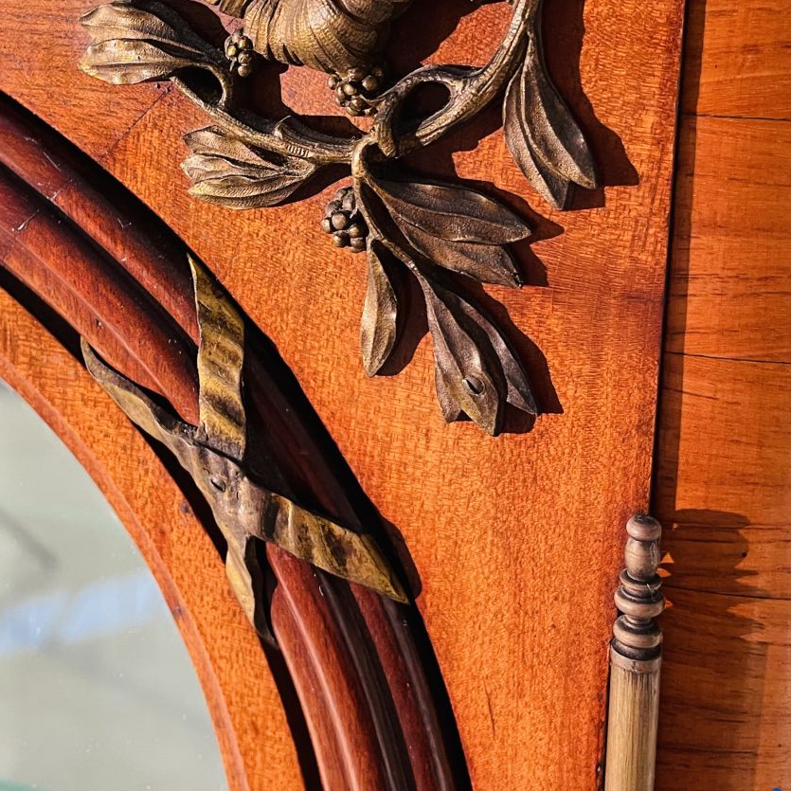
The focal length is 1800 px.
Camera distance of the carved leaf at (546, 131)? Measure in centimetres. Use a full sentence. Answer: Looking through the camera, the carved leaf at (546, 131) is about 40.2 cm away.
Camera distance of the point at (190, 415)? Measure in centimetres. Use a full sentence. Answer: Looking through the camera, the point at (190, 415) is about 45.4 cm away.
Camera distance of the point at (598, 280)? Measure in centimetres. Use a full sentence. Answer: Looking through the camera, the point at (598, 280) is about 40.7 cm away.
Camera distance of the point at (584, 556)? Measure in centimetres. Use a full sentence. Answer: Looking through the camera, the point at (584, 556) is about 41.8 cm away.
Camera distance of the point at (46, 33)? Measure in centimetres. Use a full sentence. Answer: Looking through the camera, the point at (46, 33) is about 45.9 cm away.
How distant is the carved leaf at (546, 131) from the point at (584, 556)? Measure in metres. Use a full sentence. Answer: In the real scene, the point at (584, 556) and the carved leaf at (546, 131) are separated by 0.100 m, point to point.
